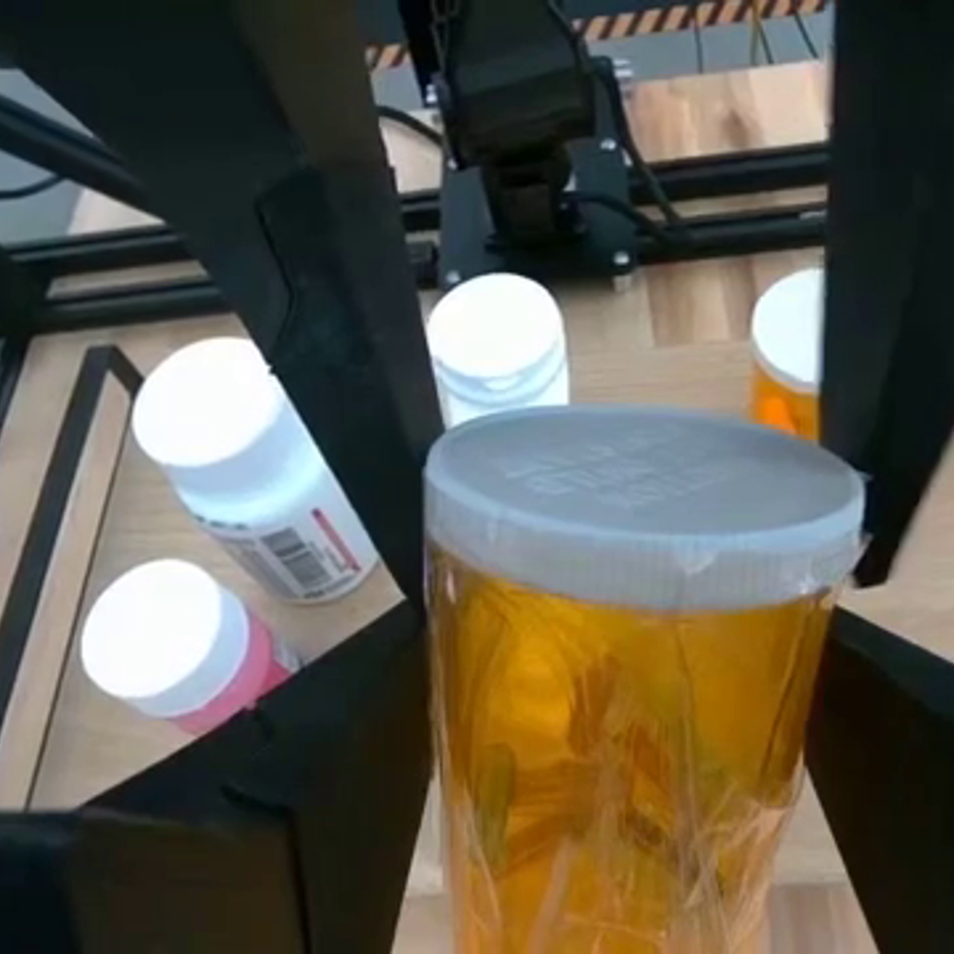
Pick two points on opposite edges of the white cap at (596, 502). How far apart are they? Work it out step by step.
Real size ≈ 4.3 cm
Edge pixels: (428, 486), (860, 529)
Size in pixels = √((860 − 428)² + (529 − 486)²) = 434 px
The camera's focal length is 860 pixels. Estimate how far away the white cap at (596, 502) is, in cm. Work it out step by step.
Depth = focal length × real size / size in pixels = 860 × 4.3 / 434 = 8.5 cm
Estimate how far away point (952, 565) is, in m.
0.286
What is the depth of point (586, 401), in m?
0.337
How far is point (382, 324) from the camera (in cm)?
8.9
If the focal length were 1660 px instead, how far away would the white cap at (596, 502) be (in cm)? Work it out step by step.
Depth = focal length × real size / size in pixels = 1660 × 4.3 / 434 = 16.4 cm
